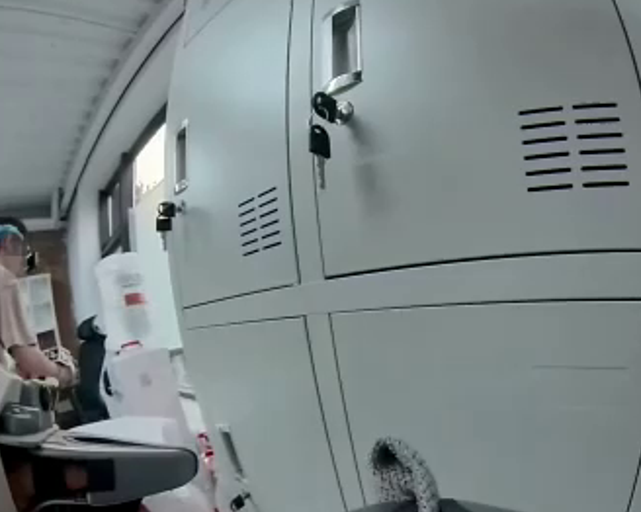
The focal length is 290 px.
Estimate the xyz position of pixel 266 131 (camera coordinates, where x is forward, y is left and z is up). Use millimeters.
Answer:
(340, 61, 131)

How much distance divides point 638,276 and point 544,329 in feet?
0.235

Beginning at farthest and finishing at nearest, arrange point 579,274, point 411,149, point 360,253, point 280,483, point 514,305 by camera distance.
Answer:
point 280,483 > point 360,253 > point 411,149 > point 514,305 > point 579,274

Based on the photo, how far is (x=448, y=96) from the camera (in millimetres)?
209

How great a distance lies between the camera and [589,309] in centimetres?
13.1

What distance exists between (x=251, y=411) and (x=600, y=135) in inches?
17.59

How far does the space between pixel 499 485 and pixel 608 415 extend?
10.8cm

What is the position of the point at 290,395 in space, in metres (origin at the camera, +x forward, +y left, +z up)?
(0.310, 0.040, -0.147)

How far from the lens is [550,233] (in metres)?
0.154

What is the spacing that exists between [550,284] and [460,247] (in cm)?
6.8

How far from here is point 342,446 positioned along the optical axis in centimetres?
26.2

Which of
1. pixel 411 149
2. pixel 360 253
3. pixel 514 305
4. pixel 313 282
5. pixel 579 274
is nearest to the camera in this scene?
pixel 579 274

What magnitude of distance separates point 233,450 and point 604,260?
0.510 meters

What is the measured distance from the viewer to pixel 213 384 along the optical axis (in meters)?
0.420

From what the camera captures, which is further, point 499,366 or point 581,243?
point 499,366

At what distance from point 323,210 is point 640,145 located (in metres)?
0.247

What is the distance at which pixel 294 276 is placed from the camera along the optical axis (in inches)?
11.91

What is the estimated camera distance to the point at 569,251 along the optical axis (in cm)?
14.5

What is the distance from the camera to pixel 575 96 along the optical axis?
0.149m

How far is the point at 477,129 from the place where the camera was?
0.193 m

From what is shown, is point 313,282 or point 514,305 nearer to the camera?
point 514,305

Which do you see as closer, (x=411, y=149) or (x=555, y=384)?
(x=555, y=384)

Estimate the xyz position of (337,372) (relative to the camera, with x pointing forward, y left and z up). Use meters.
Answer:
(0.266, -0.011, -0.106)
